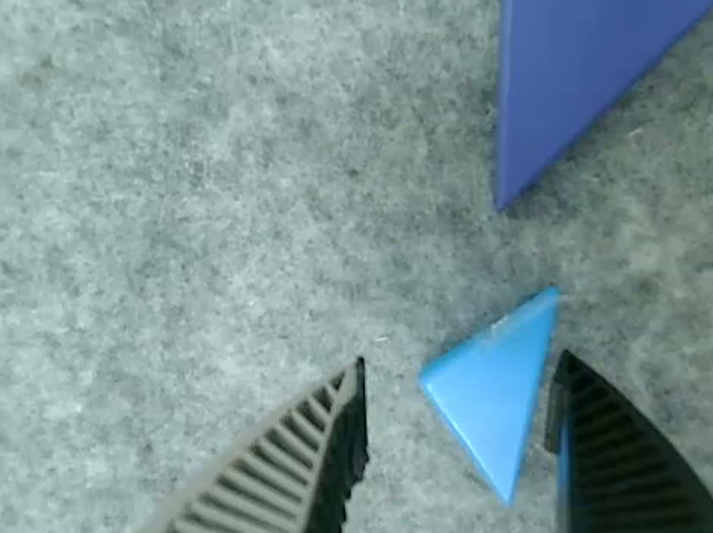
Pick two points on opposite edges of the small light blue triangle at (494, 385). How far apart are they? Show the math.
Physical size ~ 2.4 cm
Endpoints: (424, 368), (537, 396)
Apparent size = sqrt((537 - 424)**2 + (396 - 368)**2) = 116 px
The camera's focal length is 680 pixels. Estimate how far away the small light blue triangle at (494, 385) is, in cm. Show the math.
Depth = focal length * physical size / apparent size = 680 * 2.4 / 116 = 14.1 cm
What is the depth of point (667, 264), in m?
0.144
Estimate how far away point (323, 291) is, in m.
0.145
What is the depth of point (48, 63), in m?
0.137
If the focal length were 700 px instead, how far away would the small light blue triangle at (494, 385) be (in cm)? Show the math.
Depth = focal length * physical size / apparent size = 700 * 2.4 / 116 = 14.5 cm
